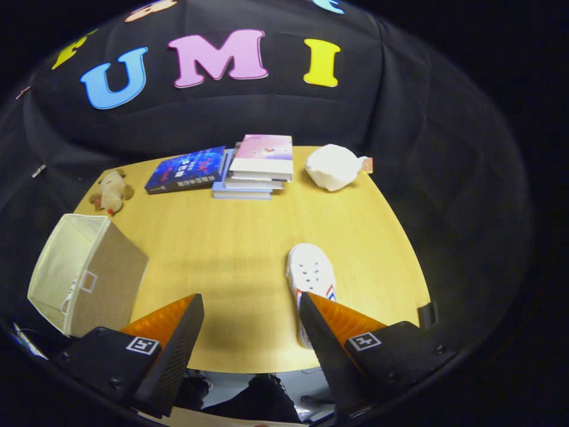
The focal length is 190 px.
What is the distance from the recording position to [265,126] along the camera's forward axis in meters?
0.78

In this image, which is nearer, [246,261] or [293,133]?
[246,261]

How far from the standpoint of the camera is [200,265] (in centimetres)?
38.1

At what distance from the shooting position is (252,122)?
0.75 meters

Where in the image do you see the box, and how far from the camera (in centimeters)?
[105, 279], 21.5 centimeters

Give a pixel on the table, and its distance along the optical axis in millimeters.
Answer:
(235,249), 420 millimeters

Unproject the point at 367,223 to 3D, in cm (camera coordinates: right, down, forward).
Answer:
(22.5, 2.9, 49.2)

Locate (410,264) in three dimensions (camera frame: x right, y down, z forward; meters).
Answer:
(0.322, 0.136, 0.397)

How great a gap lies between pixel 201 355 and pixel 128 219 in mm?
494

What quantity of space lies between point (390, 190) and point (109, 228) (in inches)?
43.79

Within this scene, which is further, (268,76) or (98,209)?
(268,76)

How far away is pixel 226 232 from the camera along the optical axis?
0.45 metres

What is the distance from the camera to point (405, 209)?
84.7 cm

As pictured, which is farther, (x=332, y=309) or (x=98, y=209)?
(x=98, y=209)

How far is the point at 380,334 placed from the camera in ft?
0.23

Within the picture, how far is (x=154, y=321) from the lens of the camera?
78 mm

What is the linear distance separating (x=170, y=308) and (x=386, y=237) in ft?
1.63

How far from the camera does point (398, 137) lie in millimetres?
750

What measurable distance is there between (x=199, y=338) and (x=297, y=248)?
28.0 centimetres
